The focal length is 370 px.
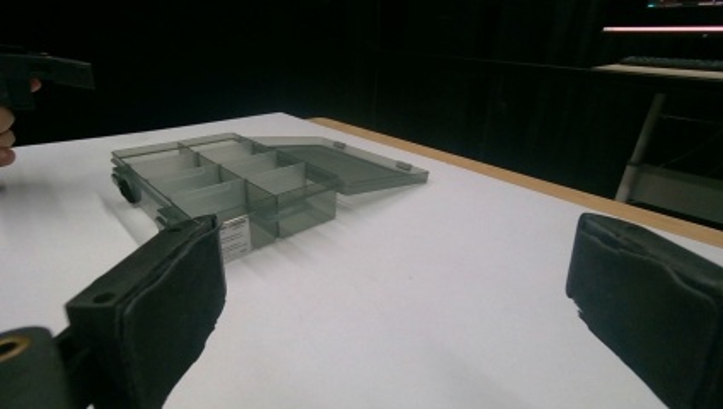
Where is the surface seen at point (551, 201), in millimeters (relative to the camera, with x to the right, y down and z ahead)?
(209, -2, 404)

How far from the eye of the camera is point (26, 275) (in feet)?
0.815

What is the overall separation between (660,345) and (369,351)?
158 mm

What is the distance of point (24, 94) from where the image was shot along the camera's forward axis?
1.116 ft

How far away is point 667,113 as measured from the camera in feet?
4.219

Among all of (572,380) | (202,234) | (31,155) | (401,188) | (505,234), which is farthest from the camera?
(31,155)

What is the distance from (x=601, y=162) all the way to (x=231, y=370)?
1697 mm

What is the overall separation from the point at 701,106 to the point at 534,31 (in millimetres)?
613

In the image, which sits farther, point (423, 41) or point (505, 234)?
point (423, 41)

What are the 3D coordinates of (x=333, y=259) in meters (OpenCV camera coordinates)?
(-0.021, 0.042, 0.282)

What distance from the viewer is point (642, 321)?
6.9cm

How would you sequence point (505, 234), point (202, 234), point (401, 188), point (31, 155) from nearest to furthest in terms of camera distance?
point (202, 234), point (505, 234), point (401, 188), point (31, 155)

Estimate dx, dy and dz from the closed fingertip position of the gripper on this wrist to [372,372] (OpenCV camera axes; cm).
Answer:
(-0.3, 8.1, 8.0)

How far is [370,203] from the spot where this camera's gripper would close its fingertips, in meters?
0.262

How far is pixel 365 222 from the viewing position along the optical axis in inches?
13.25

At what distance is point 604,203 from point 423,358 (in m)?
0.333

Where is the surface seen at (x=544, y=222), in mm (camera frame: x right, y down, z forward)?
(179, 18, 359)

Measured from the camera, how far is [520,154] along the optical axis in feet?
5.180

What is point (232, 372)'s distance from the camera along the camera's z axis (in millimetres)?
188

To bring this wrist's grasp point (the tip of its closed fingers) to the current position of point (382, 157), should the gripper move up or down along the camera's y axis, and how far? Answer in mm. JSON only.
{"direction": "up", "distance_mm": 66}

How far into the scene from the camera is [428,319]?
0.230 m

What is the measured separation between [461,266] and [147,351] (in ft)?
0.823

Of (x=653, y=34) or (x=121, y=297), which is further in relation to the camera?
(x=653, y=34)

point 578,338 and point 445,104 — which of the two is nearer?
point 578,338

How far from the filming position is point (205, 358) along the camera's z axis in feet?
0.636

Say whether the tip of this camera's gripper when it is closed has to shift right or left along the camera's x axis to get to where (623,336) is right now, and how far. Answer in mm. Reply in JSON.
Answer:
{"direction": "right", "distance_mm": 44}

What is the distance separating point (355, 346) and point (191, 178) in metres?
0.214
